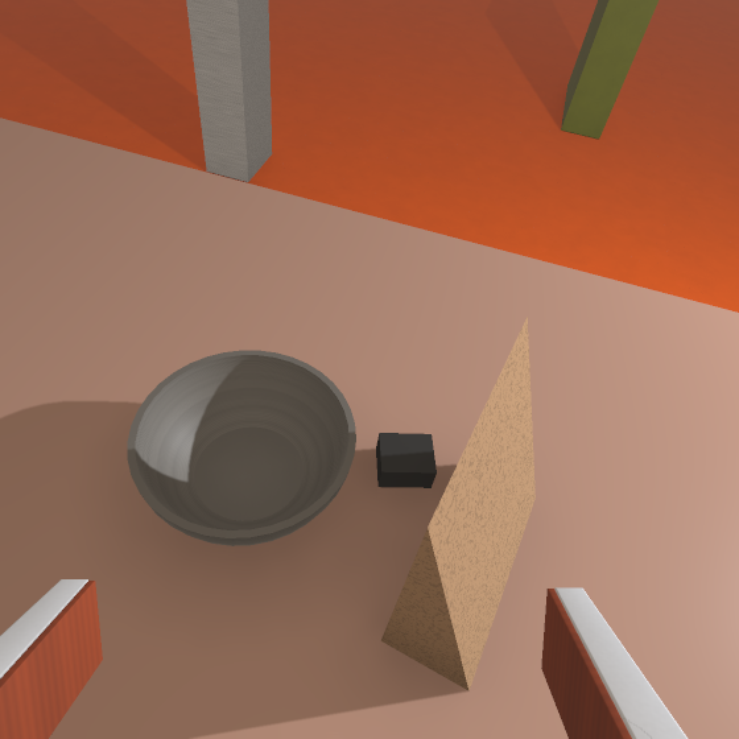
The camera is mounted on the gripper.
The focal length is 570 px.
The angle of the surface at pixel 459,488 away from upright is 20°.
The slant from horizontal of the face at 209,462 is 0°.
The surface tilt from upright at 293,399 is 32°.
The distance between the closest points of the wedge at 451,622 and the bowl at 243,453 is 0.038 m.
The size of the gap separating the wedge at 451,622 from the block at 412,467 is 0.008 m.
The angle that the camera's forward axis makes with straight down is 41°.
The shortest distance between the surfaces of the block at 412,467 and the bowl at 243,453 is 0.018 m.
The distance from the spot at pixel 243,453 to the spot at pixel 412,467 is 0.077 m.
